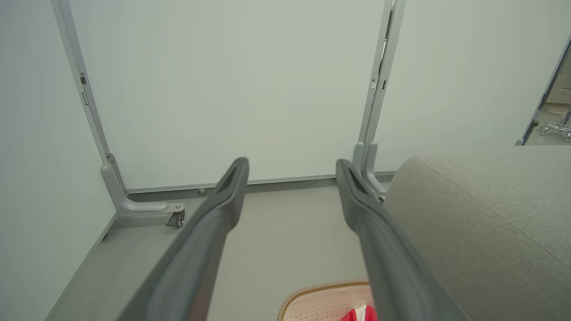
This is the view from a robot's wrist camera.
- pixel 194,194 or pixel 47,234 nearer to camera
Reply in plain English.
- Pretty sure it's pixel 47,234.
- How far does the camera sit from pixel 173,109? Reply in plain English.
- Approximately 73.7 cm.
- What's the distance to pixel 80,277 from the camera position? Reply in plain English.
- Around 59.3 cm.
